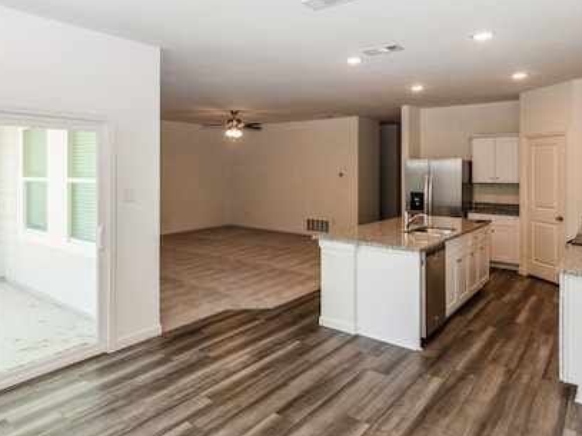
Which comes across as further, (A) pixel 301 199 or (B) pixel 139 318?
(A) pixel 301 199

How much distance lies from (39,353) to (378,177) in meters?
8.31

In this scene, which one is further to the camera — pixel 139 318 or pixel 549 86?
pixel 549 86

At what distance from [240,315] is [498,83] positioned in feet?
14.1

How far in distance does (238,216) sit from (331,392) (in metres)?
8.65

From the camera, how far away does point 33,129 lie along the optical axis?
3.10m

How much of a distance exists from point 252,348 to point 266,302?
132 cm

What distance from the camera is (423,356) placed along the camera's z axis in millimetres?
3826

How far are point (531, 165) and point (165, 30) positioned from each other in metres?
5.38

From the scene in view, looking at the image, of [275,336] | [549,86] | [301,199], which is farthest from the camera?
[301,199]

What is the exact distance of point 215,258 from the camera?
755 centimetres

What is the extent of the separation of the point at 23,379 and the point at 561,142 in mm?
6498

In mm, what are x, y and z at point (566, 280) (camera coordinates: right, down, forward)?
(1844, 421, 3234)

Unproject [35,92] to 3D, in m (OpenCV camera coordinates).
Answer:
(-1.83, -0.90, 2.96)

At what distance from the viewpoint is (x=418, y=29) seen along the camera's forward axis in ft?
11.7

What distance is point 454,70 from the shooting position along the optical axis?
5072mm

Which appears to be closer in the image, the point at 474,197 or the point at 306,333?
the point at 306,333

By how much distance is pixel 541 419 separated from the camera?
295 cm

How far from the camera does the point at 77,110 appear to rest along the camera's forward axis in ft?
10.5

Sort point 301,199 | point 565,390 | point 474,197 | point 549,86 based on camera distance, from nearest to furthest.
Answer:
point 565,390 < point 549,86 < point 474,197 < point 301,199

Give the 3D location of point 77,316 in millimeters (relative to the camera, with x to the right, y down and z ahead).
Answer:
(-1810, 835, 3606)

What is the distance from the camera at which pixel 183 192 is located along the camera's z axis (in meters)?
10.4

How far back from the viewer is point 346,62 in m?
4.60
